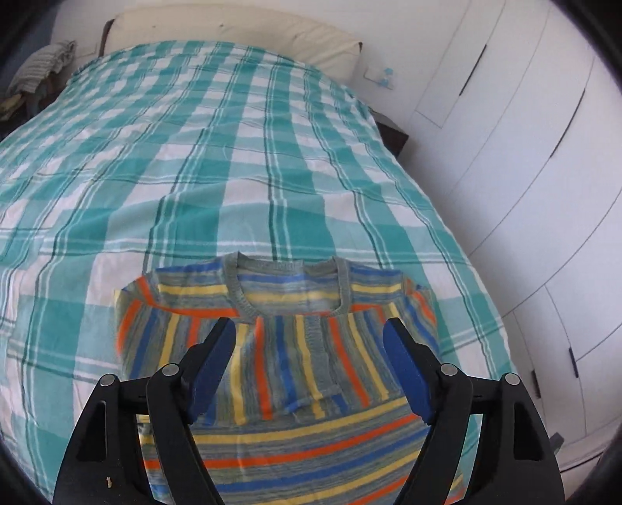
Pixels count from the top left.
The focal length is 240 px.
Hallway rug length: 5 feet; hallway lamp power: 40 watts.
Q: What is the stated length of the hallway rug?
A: The stated length of the hallway rug is 5 feet.
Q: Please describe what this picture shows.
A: A two-fingered gripper is positioned over a partly folded striped sweater lying on a bed with a teal-and-white plaid cover, with white cabinets to the right.
Q: In this photo, does the teal-and-white plaid bedspread at <240, 163> lie less than 70 cm from the point the shot was taken from? Yes or no?
A: yes
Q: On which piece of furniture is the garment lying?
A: On the bed
Q: Not the pixel distance, the real one: how far is the teal-and-white plaid bedspread at <240, 163> from the striped sweater at <294, 373> (cm)? Reply in plain English.
A: The segment joining the teal-and-white plaid bedspread at <240, 163> and the striped sweater at <294, 373> has a length of 41.7 cm.
